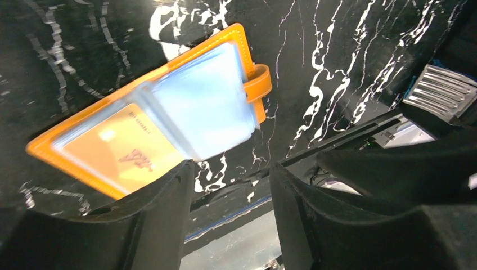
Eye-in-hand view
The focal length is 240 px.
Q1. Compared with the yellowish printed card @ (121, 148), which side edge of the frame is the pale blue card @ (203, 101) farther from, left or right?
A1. Left.

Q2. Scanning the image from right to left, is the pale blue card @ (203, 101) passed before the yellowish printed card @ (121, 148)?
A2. Yes.

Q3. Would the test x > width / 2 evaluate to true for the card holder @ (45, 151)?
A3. No.

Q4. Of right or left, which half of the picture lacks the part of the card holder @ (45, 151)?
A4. Right.

